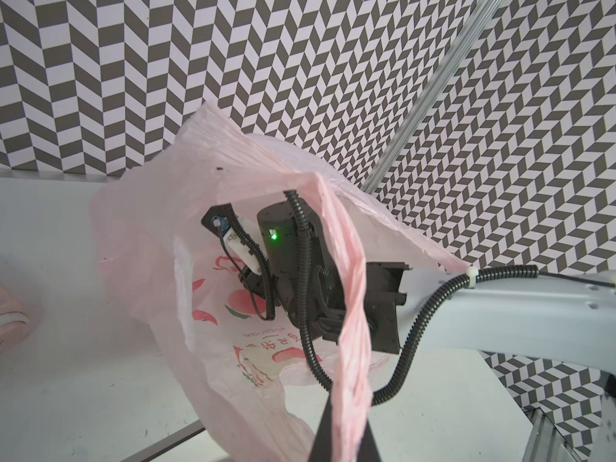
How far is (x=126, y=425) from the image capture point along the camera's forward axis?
0.863 ft

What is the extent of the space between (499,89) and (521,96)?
50 mm

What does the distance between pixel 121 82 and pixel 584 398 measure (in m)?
1.00

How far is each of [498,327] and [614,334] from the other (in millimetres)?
62

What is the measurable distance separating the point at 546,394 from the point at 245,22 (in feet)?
3.00

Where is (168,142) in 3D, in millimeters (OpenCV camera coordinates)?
(-234, -137, 474)

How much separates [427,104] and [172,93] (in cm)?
60.1

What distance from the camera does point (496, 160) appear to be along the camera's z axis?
23.20 inches

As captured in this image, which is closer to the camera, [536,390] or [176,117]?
[176,117]

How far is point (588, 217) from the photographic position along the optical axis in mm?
471

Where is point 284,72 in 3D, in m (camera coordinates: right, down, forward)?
(-0.037, -0.262, 0.484)

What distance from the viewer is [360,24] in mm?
486

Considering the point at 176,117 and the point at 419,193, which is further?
the point at 419,193

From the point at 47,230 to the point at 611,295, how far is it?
0.57 m

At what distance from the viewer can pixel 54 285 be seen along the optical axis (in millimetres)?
324

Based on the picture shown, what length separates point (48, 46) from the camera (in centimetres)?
33.8

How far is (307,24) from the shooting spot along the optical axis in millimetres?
446

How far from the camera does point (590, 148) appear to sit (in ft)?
1.52

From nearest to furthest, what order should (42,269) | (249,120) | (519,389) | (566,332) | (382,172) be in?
(566,332) → (42,269) → (249,120) → (519,389) → (382,172)

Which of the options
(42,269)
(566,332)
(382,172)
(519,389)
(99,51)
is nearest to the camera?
(566,332)

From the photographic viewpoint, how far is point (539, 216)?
1.751 feet

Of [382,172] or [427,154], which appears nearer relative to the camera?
[427,154]

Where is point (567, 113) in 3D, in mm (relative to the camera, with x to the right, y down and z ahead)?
(524, -224, 487)
